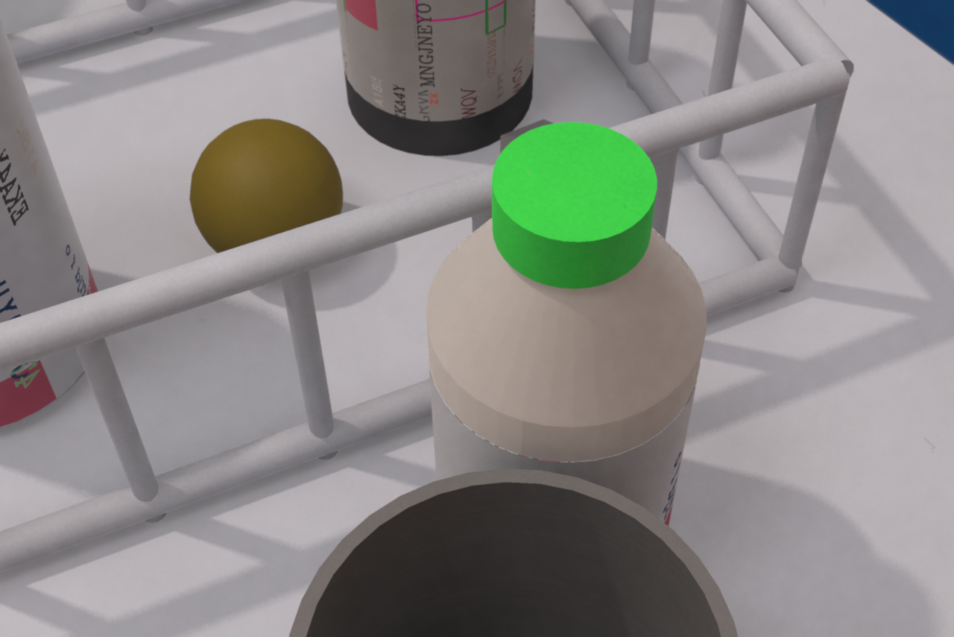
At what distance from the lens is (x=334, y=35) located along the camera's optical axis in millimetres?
468

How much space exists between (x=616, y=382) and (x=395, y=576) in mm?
60

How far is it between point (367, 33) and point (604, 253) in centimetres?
17.8

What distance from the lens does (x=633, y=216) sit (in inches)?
9.76

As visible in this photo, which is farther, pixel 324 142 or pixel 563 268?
pixel 324 142

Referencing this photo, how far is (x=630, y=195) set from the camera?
25.1cm

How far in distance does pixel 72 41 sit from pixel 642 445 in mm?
270

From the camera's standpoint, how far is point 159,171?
0.430 m

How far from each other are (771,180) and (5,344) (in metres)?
0.237

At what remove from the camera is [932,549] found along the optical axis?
0.346m

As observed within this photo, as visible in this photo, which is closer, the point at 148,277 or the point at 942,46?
the point at 148,277

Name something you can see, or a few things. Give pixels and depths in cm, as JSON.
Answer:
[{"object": "bottle", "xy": [567, 324], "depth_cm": 25.9}]

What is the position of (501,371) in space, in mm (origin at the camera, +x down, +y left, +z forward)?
(10, -5, 266)

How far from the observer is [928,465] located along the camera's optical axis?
362 millimetres

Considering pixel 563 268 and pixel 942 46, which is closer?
pixel 563 268

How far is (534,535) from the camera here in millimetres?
281

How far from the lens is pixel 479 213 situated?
31.3 cm

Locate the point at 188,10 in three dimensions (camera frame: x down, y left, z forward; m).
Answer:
(-0.103, 0.097, 0.467)
